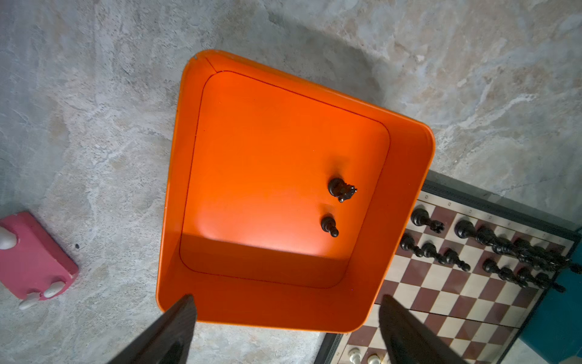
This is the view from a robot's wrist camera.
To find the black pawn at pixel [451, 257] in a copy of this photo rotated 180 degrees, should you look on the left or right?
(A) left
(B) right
A
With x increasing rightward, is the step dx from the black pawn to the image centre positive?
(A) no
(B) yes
A
